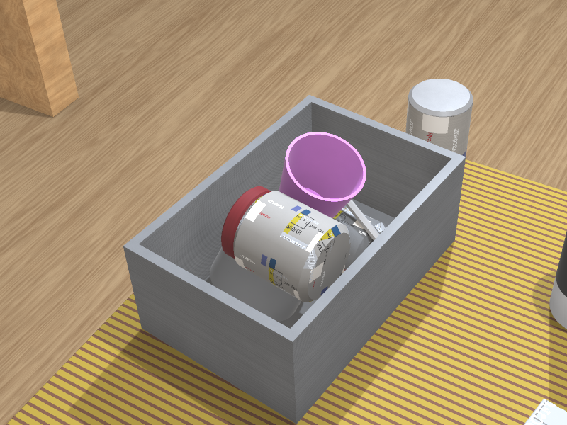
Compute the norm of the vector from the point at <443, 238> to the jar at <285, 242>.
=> About 9.7 inches.
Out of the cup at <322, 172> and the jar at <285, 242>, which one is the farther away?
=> The cup.
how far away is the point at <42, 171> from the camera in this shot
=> About 93.3 inches.
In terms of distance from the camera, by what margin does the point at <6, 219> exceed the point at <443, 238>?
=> About 50.4 inches.
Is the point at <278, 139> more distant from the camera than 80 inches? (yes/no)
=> No.
